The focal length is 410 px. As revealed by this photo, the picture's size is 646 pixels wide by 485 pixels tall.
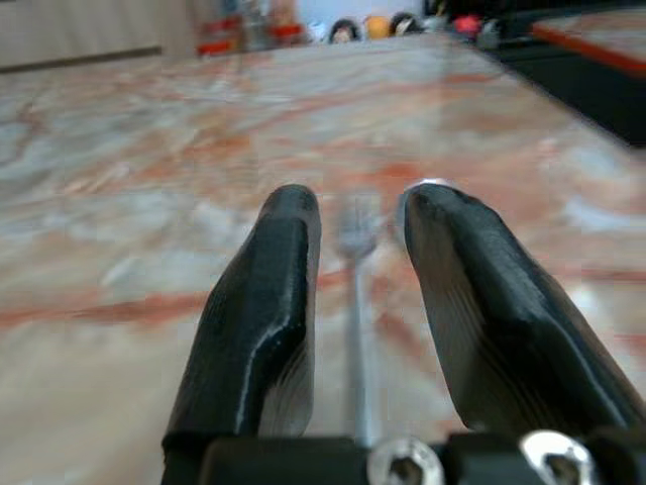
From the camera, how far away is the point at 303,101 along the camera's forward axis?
1.566ft

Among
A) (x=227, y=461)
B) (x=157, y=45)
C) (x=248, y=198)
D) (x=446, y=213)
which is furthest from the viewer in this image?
(x=157, y=45)

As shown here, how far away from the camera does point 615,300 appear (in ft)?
0.54

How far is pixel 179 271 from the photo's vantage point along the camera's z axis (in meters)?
0.22

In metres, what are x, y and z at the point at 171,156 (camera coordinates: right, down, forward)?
(-0.138, -0.076, 0.372)

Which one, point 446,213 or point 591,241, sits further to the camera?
point 591,241

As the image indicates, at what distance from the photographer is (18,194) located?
336 mm

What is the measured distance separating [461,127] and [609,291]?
0.21m

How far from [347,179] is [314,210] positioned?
0.20 m

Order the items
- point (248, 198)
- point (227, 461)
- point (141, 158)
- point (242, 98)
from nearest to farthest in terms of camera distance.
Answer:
1. point (227, 461)
2. point (248, 198)
3. point (141, 158)
4. point (242, 98)

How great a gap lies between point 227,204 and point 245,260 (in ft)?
0.71

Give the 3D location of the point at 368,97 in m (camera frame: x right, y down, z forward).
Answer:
(0.052, -0.160, 0.463)

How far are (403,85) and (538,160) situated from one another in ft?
0.84

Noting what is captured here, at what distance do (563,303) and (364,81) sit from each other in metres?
0.52

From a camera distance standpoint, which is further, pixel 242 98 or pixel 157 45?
pixel 157 45

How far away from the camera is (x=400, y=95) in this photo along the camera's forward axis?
45.6 cm

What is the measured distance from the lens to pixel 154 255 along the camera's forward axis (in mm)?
233

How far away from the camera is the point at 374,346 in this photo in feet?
0.51

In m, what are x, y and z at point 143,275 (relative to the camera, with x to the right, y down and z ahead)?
(-0.095, 0.019, 0.217)

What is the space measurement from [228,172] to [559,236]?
233 millimetres

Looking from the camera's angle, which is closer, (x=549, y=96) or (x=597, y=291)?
(x=597, y=291)

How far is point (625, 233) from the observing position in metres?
0.20

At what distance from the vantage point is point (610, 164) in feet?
0.86
